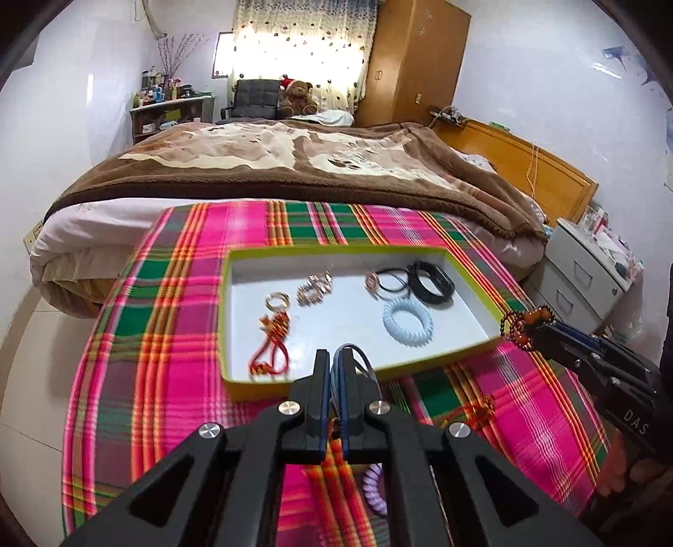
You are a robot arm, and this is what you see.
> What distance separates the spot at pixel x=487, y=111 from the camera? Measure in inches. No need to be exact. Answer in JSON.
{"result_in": 50}
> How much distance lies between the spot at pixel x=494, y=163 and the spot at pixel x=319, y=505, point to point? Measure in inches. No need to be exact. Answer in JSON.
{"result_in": 71}
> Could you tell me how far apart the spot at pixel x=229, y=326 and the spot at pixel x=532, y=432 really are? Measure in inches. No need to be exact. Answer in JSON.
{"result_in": 12}
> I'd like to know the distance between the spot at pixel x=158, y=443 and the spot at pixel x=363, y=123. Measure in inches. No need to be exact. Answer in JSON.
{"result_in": 103}
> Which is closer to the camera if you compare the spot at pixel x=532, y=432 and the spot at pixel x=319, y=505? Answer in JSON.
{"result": "spot at pixel x=319, y=505"}
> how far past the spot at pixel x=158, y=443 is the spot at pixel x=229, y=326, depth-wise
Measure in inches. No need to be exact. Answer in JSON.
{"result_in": 3}
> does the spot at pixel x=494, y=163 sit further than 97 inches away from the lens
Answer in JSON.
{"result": false}
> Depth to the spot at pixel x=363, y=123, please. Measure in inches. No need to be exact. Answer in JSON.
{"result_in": 82}
